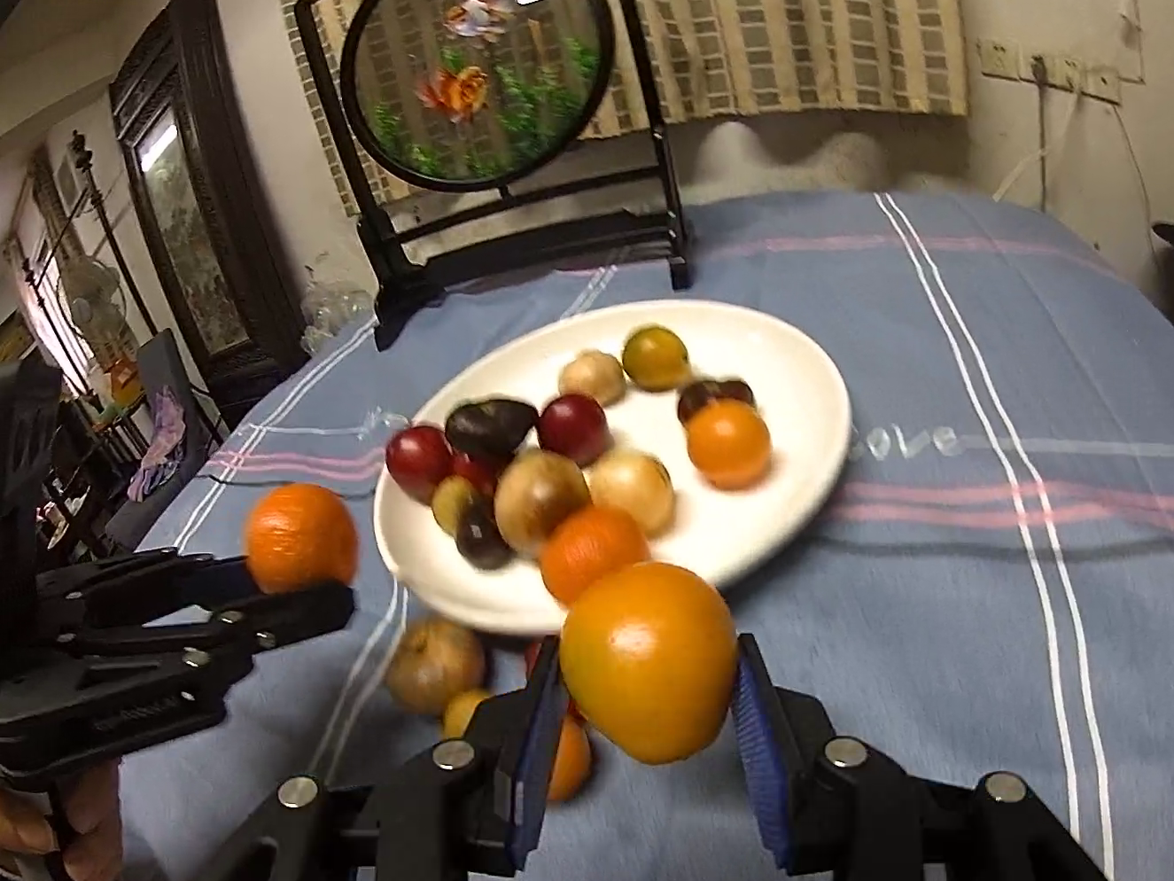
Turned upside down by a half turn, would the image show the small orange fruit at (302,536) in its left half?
no

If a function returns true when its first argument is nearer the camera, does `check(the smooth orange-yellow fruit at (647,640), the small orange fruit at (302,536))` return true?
yes

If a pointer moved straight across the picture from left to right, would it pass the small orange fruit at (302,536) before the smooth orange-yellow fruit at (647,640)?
yes

